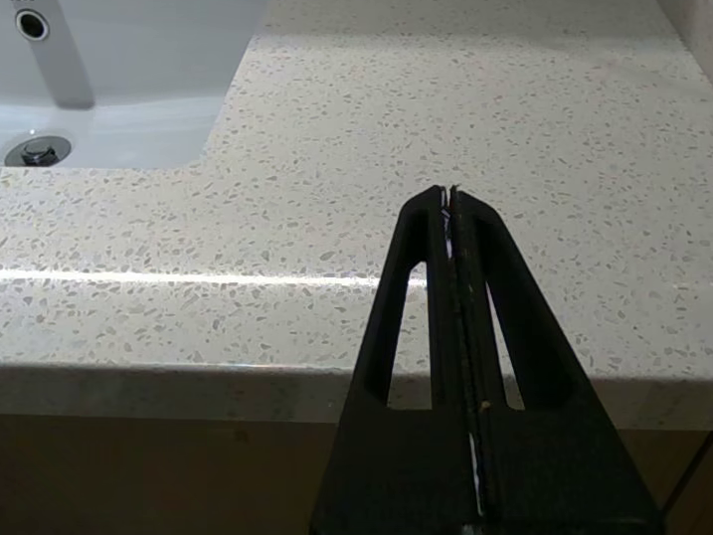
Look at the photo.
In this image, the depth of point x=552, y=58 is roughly 39.7 cm.
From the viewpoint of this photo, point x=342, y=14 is 45.9 cm away.
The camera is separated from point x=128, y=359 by 25.1 cm.
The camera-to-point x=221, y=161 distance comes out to 33.8 cm.
